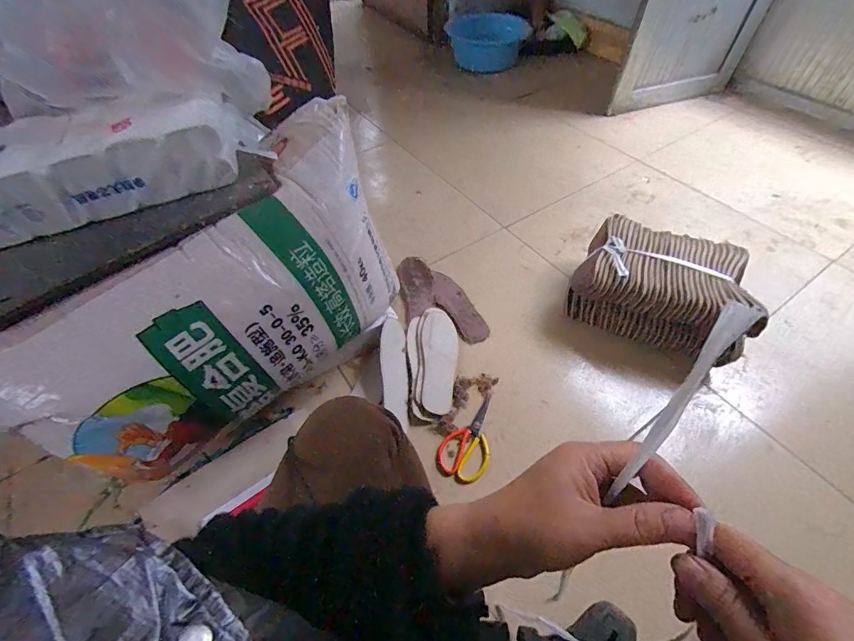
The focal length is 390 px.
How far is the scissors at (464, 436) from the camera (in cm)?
74.6
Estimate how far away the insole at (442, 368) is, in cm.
83.9
